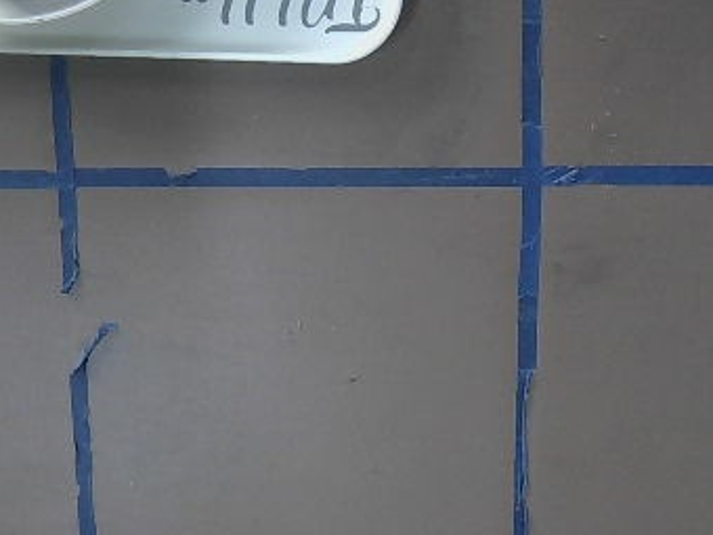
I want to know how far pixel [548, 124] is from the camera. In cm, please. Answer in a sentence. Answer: That's 48.7 cm.
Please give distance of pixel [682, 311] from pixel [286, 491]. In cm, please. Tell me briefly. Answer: Roughly 23.4 cm.
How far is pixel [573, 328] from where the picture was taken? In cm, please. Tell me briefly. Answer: About 50.4 cm.
